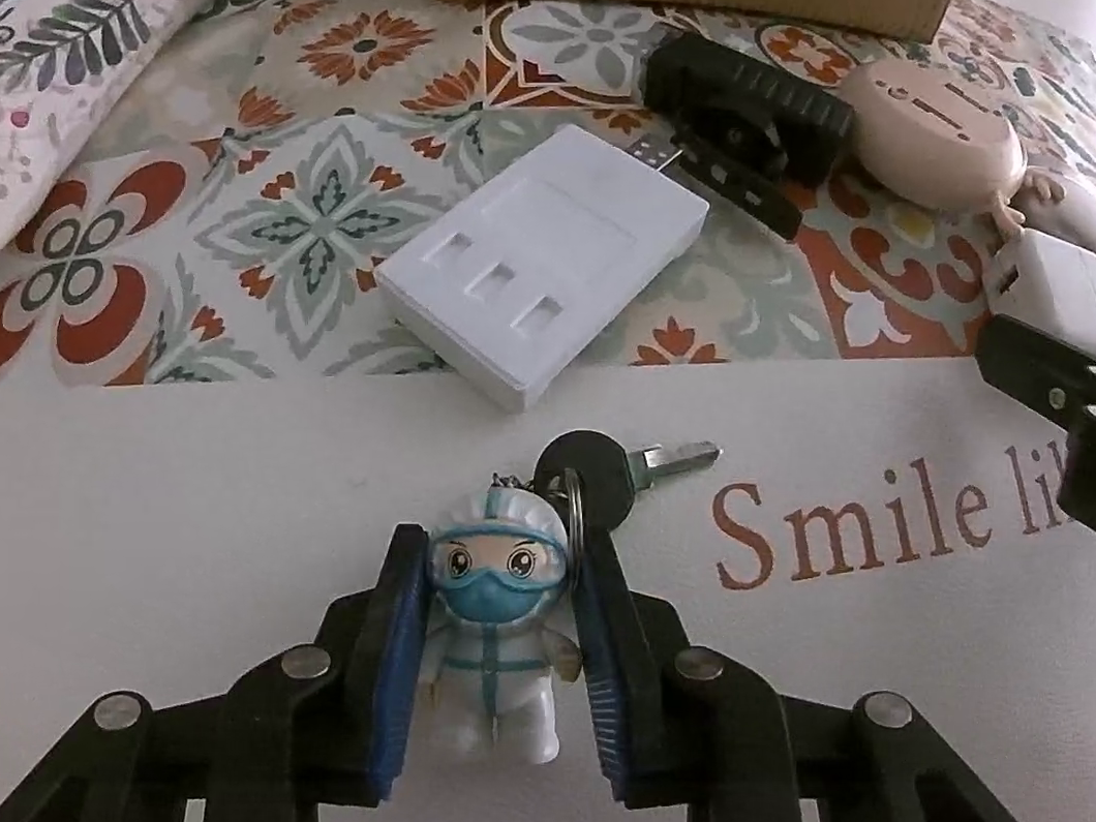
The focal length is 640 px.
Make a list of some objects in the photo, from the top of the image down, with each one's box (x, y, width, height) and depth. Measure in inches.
- black plastic clip: [642, 32, 213, 207]; 6.5 in
- beige round toy: [834, 57, 193, 179]; 5.8 in
- white rectangular box: [377, 126, 331, 284]; 5.6 in

